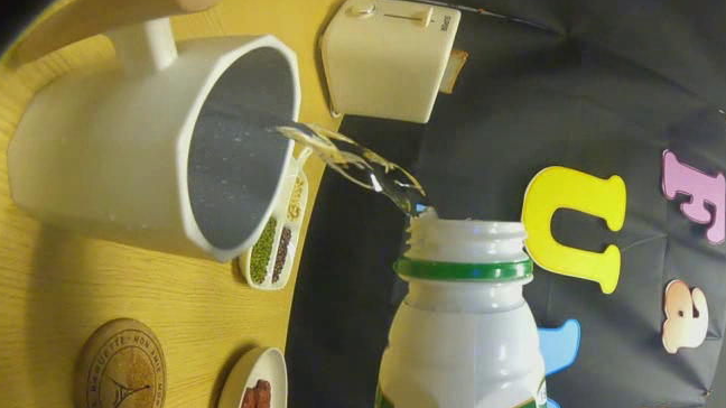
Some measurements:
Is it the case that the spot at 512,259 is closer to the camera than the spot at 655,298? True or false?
true

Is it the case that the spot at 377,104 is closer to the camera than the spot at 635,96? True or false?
true

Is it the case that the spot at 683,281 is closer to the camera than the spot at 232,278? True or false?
false

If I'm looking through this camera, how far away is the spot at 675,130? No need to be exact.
96 cm

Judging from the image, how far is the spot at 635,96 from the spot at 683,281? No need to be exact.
76 cm

